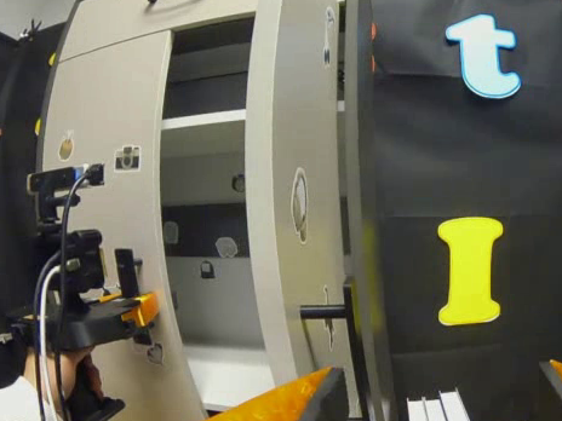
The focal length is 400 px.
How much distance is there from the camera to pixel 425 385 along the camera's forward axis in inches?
36.38

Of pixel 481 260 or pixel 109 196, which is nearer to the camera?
pixel 109 196

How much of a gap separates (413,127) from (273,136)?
0.798 meters

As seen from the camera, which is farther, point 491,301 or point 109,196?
point 491,301

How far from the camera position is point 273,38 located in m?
0.207

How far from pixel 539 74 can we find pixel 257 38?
102.0 cm

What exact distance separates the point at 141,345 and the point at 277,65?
18.43 inches

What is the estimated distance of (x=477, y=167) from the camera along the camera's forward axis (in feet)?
2.916

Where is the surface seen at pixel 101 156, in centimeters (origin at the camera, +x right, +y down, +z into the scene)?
(-27.1, -8.0, 52.1)

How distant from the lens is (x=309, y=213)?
296 millimetres

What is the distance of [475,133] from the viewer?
2.909ft

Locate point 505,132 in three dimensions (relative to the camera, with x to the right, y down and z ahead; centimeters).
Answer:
(57.6, -23.8, 87.3)

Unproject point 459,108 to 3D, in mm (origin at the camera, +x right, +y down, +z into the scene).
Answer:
(446, -305, 892)

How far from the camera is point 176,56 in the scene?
63.7 centimetres

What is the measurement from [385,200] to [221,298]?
47.4 cm

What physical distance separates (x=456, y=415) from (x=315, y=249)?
1.623ft

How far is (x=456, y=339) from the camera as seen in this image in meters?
0.909

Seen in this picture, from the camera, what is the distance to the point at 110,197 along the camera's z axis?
514 mm

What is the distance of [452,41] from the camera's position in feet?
2.936

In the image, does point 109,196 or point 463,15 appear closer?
point 109,196

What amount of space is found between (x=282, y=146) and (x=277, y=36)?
7.4 cm
